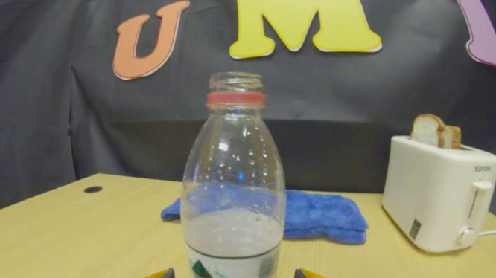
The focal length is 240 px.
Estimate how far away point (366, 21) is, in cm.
35.4
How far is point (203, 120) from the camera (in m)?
0.570
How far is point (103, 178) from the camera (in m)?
0.725
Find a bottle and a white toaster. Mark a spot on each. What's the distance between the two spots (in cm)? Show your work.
Bottle: pixel (233, 178), depth ≈ 11.9 cm
White toaster: pixel (439, 178), depth ≈ 23.1 cm
Offset in the image plane ≈ 27.0 cm
Depth offset = 23.1 - 11.9 = 11.2 cm
Total distance = sqrt(offset in the image plane^2 + depth offset^2) = sqrt(27.0^2 + 11.2^2) = 29.2 cm
